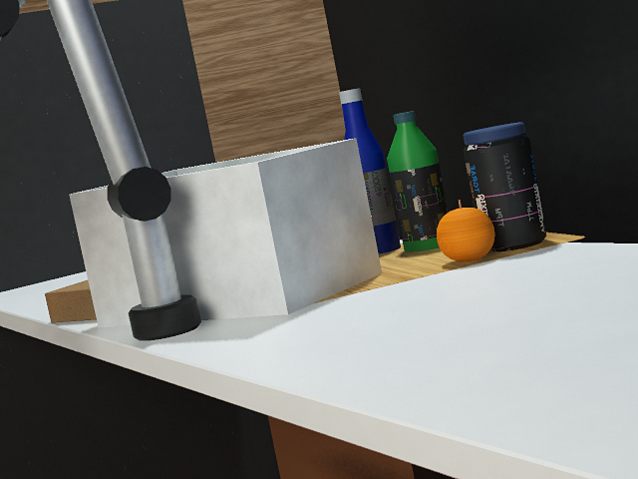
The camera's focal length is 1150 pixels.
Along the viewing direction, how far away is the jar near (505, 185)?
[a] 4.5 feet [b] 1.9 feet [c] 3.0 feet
a

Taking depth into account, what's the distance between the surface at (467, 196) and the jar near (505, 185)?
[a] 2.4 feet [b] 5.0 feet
a

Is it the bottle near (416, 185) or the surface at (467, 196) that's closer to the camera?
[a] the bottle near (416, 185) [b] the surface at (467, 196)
a

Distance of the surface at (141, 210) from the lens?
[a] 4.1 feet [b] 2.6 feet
a

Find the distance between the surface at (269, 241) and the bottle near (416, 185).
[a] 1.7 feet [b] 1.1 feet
b

